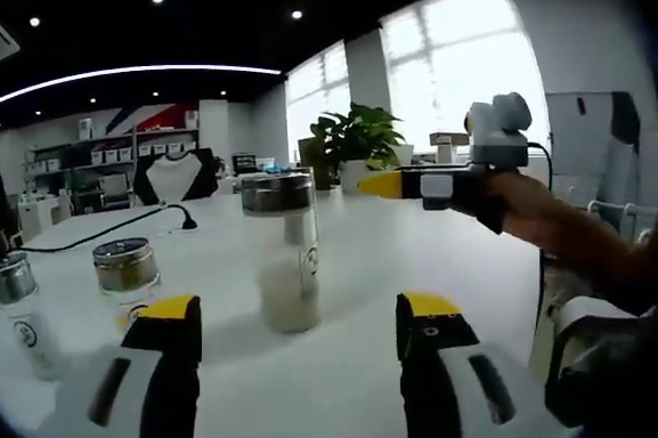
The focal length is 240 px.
With the gripper opened to 110 millimetres, will the seasoning bottle located at (278, 205) fit between the fingers? Yes or no?
Yes
Tell me how far it is between the potted plant located at (357, 142) and the shorter jar located at (129, 280). In mm, please. Tell me briefly.
Just about 892 millimetres.
If I'm looking through this camera, how far away is the seasoning bottle located at (278, 205), in mm? Tell me briefly.
158 millimetres or so.
How far away does the shorter jar located at (129, 280) sit from the point where this was shot, in mm? Answer in a sentence.
I'd estimate 107 millimetres.
